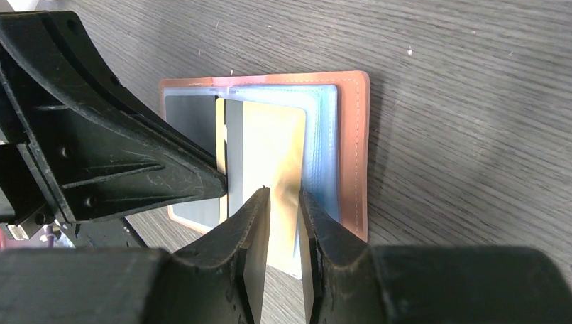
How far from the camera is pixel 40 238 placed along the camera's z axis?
43.0 cm

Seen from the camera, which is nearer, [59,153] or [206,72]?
[59,153]

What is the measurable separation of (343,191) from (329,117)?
3.3 centimetres

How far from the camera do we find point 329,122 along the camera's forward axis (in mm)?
132

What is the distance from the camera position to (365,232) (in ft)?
0.45

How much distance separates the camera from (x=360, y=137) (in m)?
0.13

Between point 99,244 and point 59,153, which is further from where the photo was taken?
point 99,244

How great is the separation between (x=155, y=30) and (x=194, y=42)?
0.05 meters

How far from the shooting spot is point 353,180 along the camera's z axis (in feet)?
0.44

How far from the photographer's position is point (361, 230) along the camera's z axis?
136 mm

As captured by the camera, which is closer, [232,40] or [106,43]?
[232,40]

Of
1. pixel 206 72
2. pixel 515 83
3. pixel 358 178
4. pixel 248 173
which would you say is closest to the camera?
pixel 515 83

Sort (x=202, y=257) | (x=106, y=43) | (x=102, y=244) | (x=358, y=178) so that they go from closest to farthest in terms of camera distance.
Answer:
1. (x=202, y=257)
2. (x=358, y=178)
3. (x=106, y=43)
4. (x=102, y=244)

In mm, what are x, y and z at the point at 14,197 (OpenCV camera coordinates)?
(-128, 17, 144)

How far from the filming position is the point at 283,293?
0.580 ft

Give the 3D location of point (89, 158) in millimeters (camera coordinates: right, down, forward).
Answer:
(-102, -2, 158)

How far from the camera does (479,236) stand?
113 mm

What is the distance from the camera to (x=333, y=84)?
0.13m

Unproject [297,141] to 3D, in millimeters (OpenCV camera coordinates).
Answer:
(6, -10, 145)

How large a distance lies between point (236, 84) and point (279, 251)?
0.10 m

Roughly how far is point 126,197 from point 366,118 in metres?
0.14

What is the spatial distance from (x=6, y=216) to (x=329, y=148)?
15.4 cm
